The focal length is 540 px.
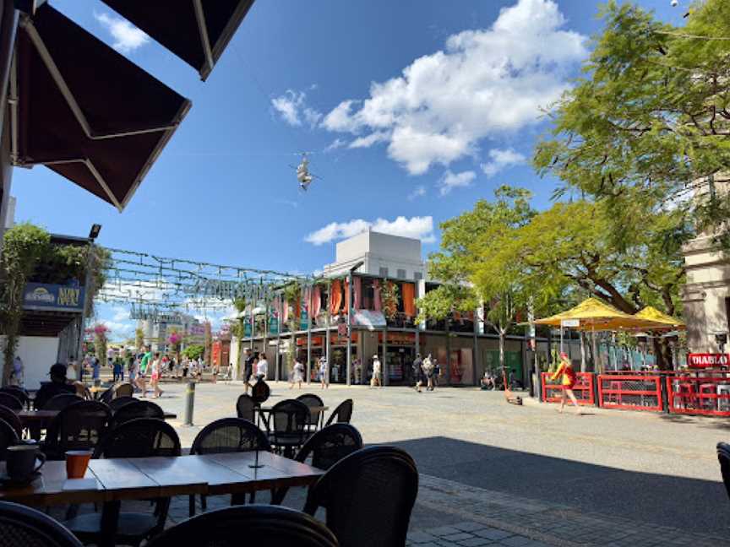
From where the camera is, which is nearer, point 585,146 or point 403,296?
point 585,146

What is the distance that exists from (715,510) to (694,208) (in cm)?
804

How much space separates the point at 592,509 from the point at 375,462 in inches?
156

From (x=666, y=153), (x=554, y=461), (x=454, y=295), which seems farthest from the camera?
(x=454, y=295)

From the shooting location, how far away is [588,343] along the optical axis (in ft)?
121

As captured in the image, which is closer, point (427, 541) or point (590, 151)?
point (427, 541)

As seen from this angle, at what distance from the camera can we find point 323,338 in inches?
1422

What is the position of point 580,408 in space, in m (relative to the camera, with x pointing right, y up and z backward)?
(6.34, -3.96, -15.73)

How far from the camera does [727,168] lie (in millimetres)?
9727

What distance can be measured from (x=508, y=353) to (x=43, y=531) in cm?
4088

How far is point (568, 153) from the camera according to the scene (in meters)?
12.2

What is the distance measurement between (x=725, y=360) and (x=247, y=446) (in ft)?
56.5

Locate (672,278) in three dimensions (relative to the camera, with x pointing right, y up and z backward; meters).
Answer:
(12.47, -0.19, -21.75)

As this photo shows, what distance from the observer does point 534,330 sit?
3741 centimetres

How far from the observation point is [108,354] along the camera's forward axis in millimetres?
49875

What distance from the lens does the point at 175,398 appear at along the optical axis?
19922mm

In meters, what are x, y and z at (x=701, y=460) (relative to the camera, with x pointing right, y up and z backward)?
(5.02, -2.79, -7.99)

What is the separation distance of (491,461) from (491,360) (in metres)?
32.2

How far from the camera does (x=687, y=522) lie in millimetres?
4785

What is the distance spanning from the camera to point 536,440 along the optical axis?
981cm

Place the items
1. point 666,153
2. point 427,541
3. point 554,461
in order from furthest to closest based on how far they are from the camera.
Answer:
point 666,153 > point 554,461 > point 427,541

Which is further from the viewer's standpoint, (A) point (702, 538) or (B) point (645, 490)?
(B) point (645, 490)

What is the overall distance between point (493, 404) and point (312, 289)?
1999cm
